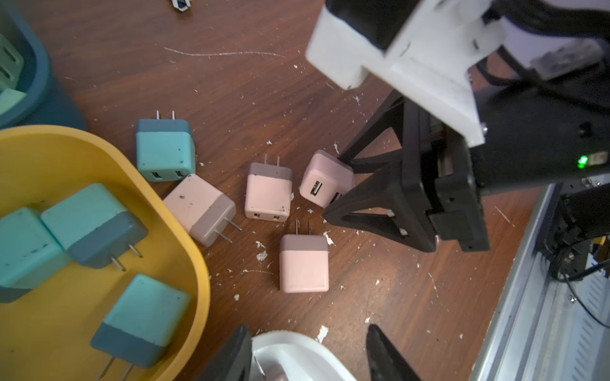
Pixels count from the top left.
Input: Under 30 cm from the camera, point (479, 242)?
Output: yes
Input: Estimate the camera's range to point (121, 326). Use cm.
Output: around 13.3 cm
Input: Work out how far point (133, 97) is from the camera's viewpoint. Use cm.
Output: around 21.3 cm
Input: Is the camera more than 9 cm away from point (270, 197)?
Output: yes
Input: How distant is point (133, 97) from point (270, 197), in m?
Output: around 0.170 m
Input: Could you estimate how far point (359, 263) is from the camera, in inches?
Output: around 8.7 in
